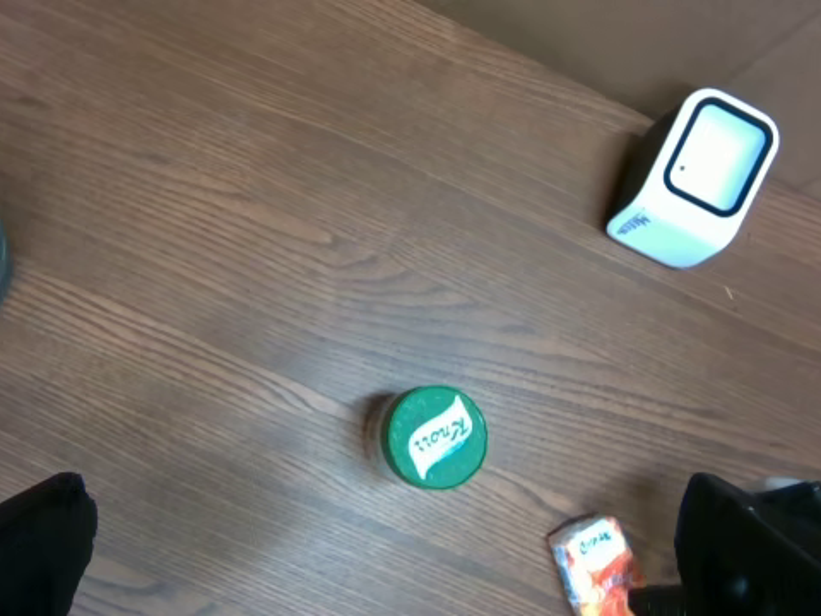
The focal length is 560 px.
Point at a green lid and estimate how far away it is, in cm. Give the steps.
Location: (433, 428)
Endpoints: (382, 437), (486, 437)
Size in the image = 486 - 382 = 104 px
Physical size ≈ 6.7 cm
Depth = focal length · physical size / size in the image = 560 · 6.7 / 104 = 36.1 cm
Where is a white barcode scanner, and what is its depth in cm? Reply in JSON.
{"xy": [707, 151], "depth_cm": 44.9}
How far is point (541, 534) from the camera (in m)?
0.432
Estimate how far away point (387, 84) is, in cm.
50.0
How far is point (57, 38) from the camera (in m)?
0.454
